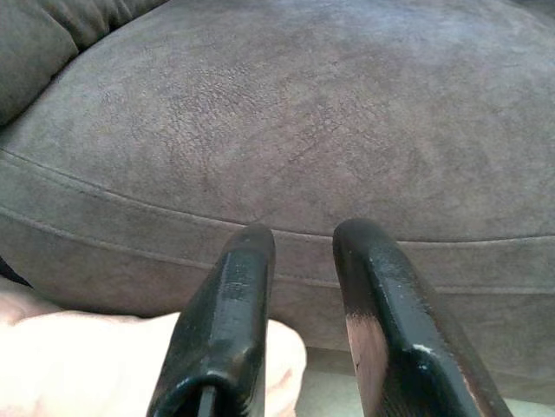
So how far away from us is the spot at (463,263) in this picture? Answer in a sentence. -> The spot at (463,263) has a depth from the camera of 9.1 in.
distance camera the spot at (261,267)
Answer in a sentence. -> The range from the camera to the spot at (261,267) is 2.8 in.
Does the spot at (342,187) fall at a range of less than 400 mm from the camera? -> yes
